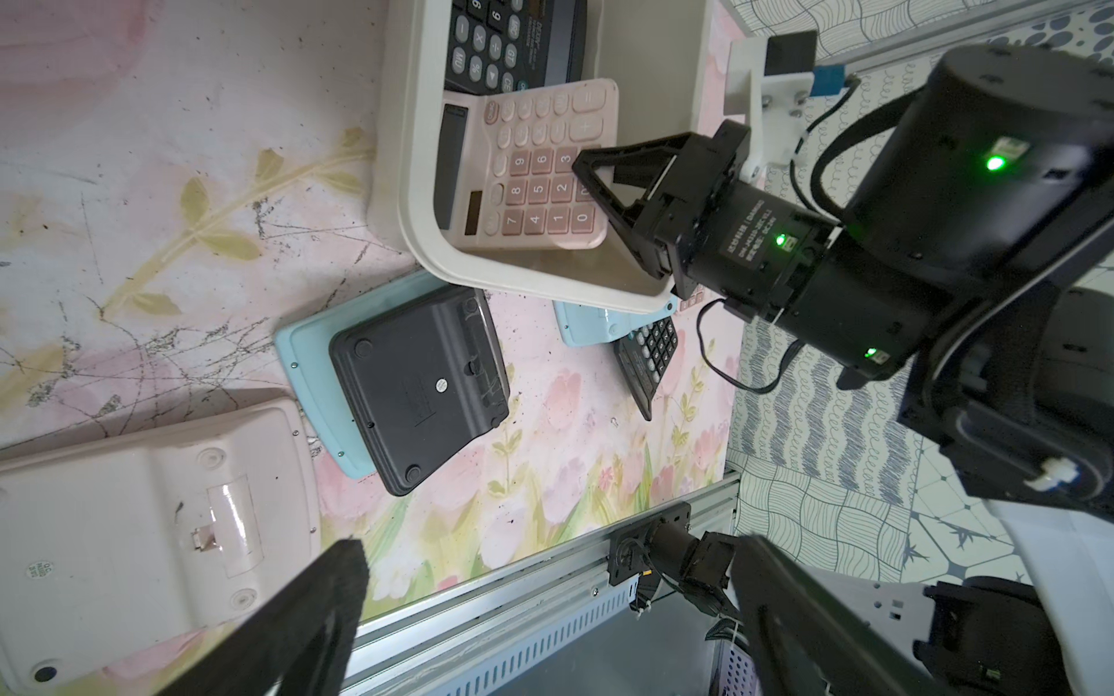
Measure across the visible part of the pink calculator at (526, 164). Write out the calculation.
Actual size ≈ 11.2 cm
Endpoints: (526, 90), (526, 249)
Apparent size = 249 - 90 = 159 px
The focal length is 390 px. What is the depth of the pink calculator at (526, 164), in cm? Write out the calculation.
Distance = focal length · actual size / apparent size = 390 · 11.2 / 159 = 27.5 cm
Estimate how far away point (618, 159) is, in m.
0.250
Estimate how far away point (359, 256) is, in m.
0.291
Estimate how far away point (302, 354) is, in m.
0.262
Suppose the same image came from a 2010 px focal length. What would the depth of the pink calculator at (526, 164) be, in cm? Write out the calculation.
Distance = focal length · actual size / apparent size = 2010 · 11.2 / 159 = 141.6 cm
